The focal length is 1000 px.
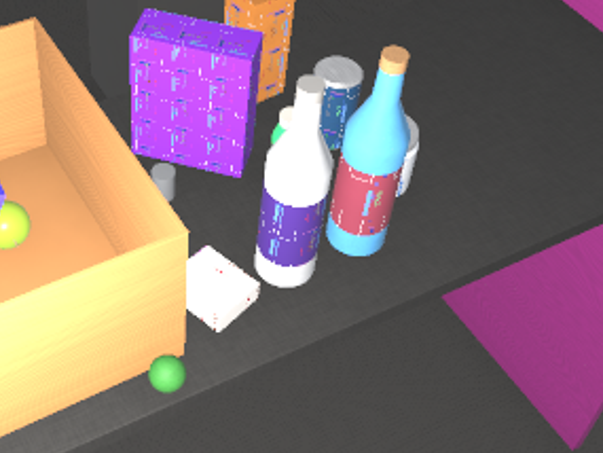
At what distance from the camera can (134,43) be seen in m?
1.229

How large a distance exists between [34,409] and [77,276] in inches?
8.14

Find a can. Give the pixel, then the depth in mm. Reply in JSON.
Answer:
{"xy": [337, 96], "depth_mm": 1342}

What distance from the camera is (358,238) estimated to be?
4.173ft

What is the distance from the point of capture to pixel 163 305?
3.527 ft

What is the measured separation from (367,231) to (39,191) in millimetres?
437

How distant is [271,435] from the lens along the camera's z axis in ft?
6.871

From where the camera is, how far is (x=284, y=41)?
141.4 centimetres

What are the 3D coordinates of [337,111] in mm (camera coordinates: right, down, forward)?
(48, -157, 1362)

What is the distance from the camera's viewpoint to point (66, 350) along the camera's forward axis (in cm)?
102.9

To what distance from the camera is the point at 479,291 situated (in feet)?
7.355

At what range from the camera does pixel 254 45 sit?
123.2 cm

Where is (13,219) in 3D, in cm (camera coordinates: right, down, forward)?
(-35.4, -0.8, 119.8)
